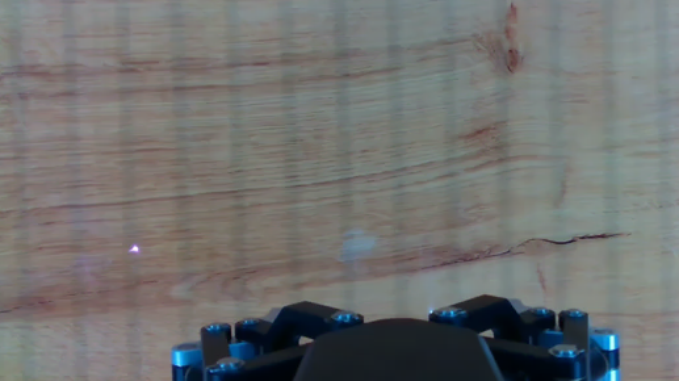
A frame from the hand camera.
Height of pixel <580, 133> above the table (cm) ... 0.0
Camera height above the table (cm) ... 44.2
